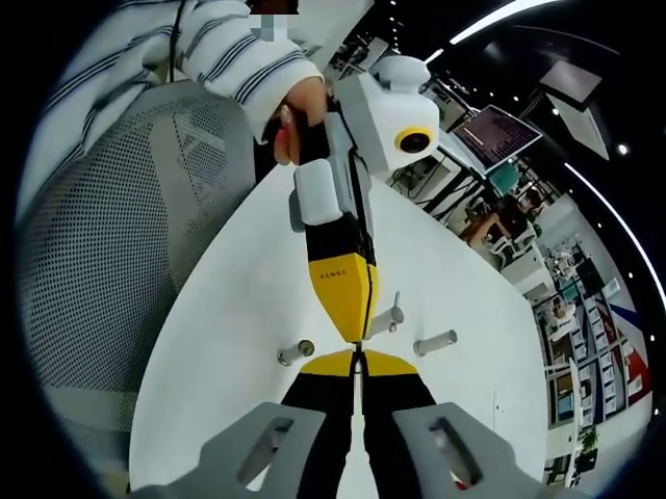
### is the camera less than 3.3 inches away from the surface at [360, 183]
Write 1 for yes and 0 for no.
0

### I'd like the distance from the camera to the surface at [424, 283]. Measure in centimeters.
38.9 centimeters

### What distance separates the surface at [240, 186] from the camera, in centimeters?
28.6 centimeters

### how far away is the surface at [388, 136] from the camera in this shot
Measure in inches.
5.1 inches

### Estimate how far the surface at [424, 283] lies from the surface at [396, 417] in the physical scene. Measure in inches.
14.2 inches

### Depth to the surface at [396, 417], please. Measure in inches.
2.0 inches

